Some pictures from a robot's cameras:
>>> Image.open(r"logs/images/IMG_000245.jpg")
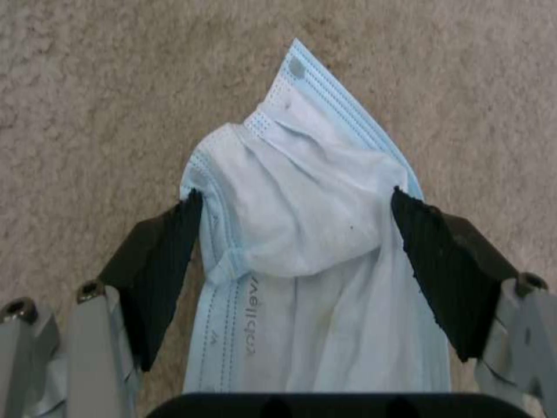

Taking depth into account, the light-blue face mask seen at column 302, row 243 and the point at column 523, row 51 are 0.187 metres apart.
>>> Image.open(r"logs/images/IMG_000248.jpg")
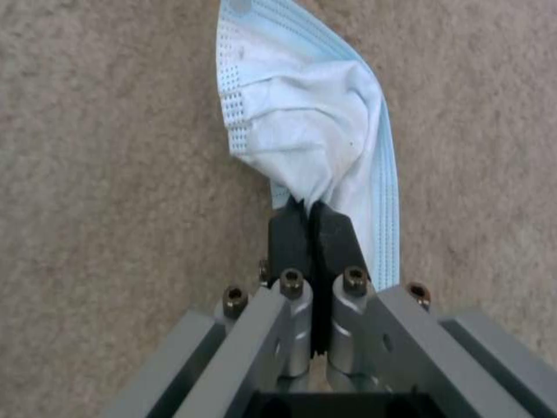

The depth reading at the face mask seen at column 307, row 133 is 0.131 metres.
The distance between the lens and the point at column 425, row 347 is 0.065 metres.
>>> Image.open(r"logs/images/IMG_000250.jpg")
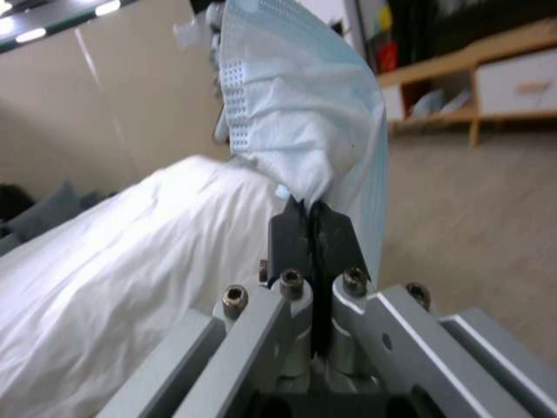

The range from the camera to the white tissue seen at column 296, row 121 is 0.132 metres.
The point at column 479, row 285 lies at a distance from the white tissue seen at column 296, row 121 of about 1.032 metres.
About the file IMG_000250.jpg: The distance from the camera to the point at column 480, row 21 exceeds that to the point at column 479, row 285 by 0.657 metres.
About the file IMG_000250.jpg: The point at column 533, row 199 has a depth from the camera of 1.127 metres.
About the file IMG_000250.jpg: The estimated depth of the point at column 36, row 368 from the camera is 0.513 metres.
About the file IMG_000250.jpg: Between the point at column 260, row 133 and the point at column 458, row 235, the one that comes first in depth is the point at column 260, row 133.
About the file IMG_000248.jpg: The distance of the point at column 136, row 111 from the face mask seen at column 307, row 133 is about 0.075 metres.
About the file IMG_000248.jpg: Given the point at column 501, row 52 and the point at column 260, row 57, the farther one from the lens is the point at column 501, row 52.
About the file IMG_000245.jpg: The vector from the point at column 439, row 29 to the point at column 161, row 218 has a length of 0.175 metres.
